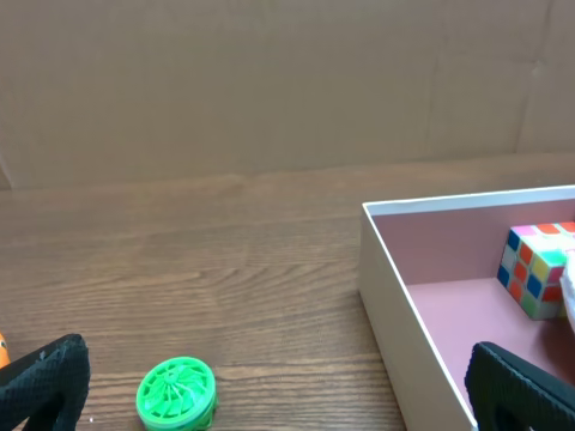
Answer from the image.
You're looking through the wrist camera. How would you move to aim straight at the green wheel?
left 2.6 inches, then down 5.6 inches
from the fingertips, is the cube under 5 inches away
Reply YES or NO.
NO
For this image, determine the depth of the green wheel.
around 9.8 inches
